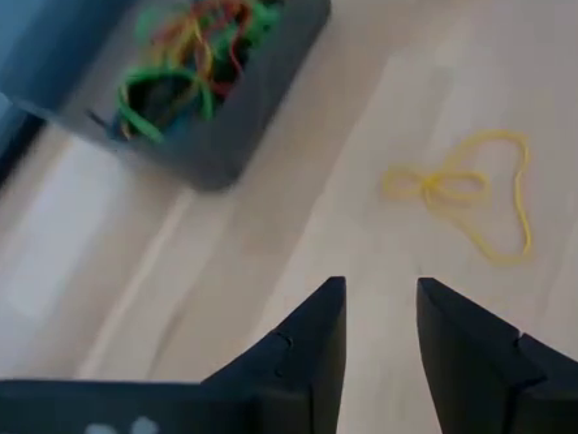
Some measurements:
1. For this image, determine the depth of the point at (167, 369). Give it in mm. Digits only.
255
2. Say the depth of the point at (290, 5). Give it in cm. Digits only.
25.2
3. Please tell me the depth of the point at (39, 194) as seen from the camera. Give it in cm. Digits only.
33.4
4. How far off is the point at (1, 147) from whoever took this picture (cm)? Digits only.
34.4
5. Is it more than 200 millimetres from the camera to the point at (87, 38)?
Yes
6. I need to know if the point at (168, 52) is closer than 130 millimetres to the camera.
No
